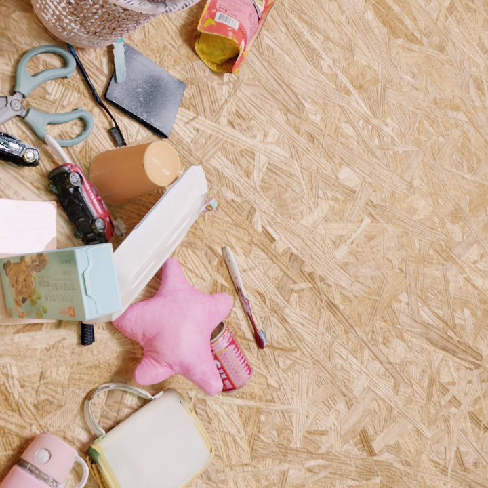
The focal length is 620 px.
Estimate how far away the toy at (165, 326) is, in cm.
87.8
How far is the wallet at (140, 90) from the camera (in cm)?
91.8
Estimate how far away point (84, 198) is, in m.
0.802
